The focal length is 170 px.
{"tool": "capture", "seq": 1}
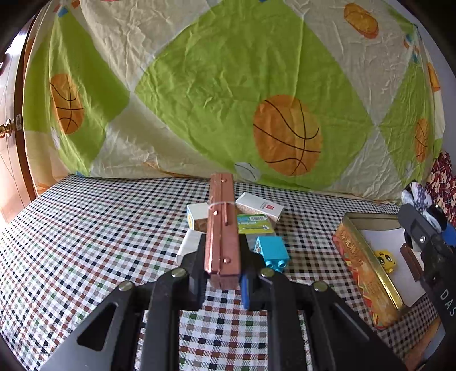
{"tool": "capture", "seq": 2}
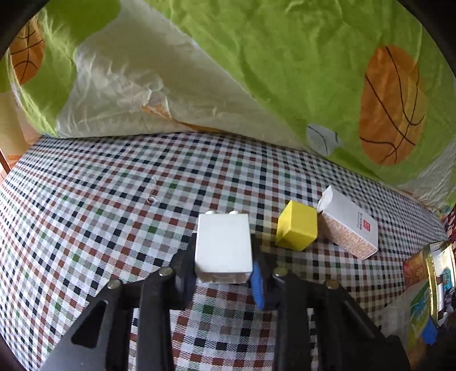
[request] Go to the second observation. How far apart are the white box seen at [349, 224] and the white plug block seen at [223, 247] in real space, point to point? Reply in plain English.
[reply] Around 12.2 centimeters.
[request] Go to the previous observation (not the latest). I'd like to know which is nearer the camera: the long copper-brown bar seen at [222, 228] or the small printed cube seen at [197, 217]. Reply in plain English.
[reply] The long copper-brown bar is nearer.
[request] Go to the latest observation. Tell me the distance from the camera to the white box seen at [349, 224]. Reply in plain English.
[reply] Somewhere near 12.9 centimeters.
